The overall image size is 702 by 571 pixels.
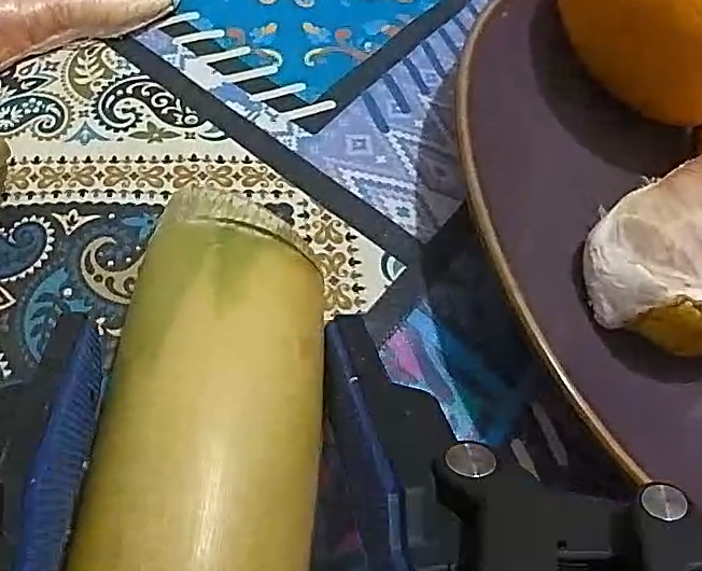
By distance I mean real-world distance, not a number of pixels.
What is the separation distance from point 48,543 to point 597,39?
166mm

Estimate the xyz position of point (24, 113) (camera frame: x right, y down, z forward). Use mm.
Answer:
(-84, -44, 154)

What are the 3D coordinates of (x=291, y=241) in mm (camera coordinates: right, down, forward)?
(-11, -8, 119)

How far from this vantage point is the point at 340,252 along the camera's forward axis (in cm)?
15.0

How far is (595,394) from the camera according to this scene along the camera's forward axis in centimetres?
12.5

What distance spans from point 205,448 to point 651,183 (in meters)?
0.12

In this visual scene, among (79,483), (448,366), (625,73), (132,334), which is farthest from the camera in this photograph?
(625,73)

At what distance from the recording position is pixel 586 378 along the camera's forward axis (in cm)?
12.6

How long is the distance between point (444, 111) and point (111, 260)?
0.315ft

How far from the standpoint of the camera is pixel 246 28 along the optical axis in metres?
0.18

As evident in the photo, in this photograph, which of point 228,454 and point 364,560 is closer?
point 228,454

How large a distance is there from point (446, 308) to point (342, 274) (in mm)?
24

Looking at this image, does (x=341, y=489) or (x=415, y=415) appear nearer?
(x=415, y=415)

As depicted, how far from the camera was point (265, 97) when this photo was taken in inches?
6.66

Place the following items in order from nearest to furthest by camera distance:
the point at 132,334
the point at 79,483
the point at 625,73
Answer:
the point at 79,483
the point at 132,334
the point at 625,73

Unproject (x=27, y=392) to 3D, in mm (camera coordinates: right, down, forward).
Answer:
(-46, 17, 89)

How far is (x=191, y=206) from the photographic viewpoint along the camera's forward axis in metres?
0.12

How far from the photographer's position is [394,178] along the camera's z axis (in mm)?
161

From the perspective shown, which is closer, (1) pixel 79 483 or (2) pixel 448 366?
(1) pixel 79 483

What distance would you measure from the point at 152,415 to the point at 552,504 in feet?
0.19

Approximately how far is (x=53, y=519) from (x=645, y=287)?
11.5 cm

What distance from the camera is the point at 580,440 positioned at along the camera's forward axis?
0.14m

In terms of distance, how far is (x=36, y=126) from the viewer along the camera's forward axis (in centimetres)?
15.2
